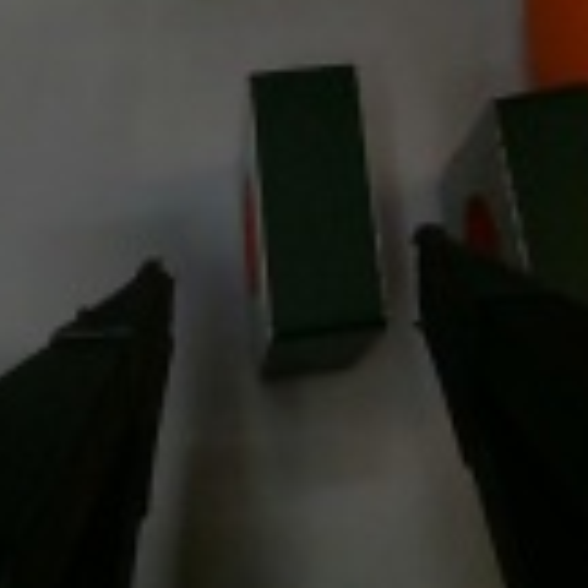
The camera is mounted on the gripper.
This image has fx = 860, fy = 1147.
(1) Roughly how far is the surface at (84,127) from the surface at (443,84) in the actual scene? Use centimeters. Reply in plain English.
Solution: The distance is about 7 centimeters.
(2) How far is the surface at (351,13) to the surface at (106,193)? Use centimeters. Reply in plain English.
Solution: Approximately 6 centimeters.
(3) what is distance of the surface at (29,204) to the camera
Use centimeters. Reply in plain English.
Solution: I'd estimate 16 centimeters.
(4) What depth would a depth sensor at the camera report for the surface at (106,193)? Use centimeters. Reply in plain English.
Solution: Its depth is about 16 centimeters.
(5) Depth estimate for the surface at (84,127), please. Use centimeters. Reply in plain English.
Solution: 16 centimeters or so.
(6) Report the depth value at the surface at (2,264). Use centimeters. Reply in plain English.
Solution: I'd say 16 centimeters.
